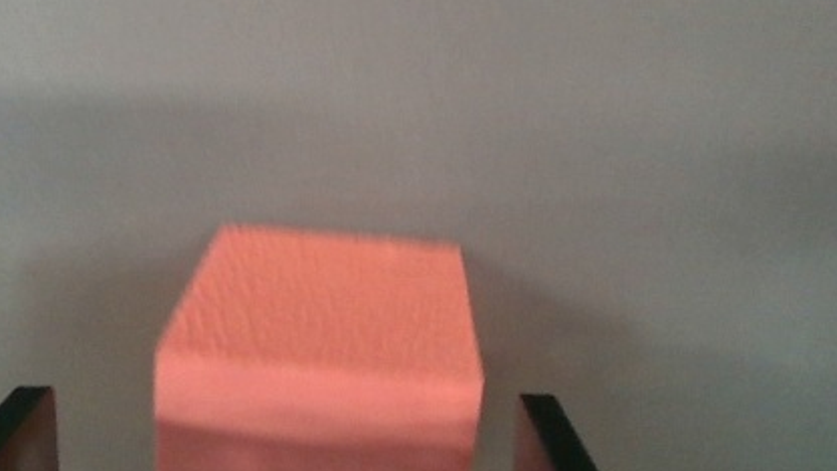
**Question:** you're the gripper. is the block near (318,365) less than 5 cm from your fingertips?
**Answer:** Yes

